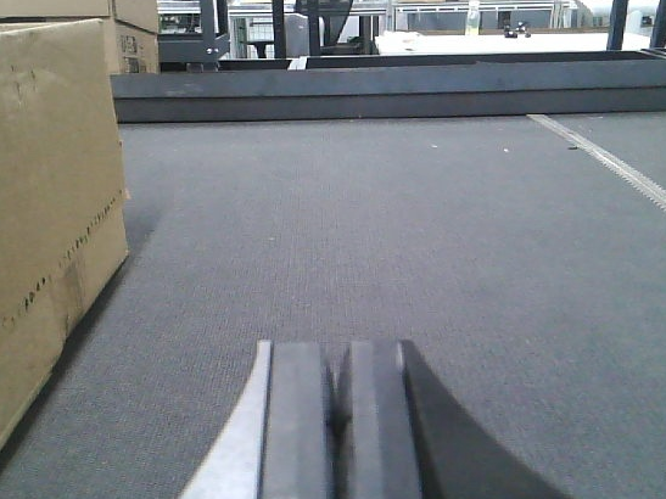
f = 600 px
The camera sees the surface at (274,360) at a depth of 10.6 centimeters.
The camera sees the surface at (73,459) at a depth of 31.9 centimeters.
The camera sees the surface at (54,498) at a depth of 29.7 centimeters.
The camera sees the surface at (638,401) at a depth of 35.0 centimeters.
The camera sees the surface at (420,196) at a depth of 64.7 centimeters.
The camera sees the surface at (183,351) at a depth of 40.1 centimeters.
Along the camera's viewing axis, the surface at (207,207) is 63.1 centimeters out.
